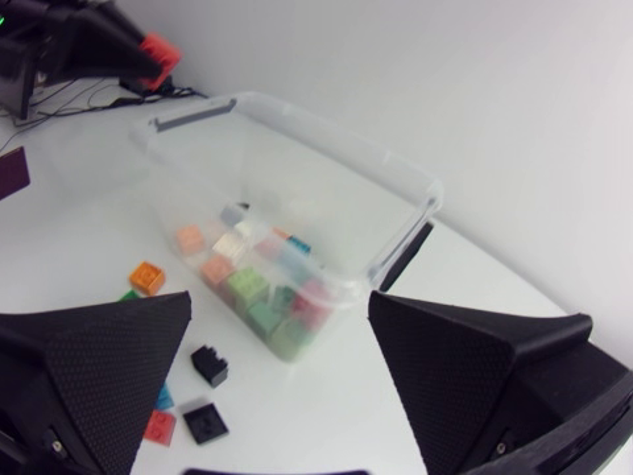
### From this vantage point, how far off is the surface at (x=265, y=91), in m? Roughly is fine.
0.68 metres

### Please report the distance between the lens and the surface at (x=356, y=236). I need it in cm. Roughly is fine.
35 centimetres

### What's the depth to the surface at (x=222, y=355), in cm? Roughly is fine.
28 centimetres

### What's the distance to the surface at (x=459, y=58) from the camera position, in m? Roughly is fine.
0.40 metres

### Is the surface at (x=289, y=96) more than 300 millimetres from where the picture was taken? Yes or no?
yes

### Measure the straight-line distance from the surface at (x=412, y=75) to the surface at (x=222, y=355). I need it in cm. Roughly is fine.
53 centimetres

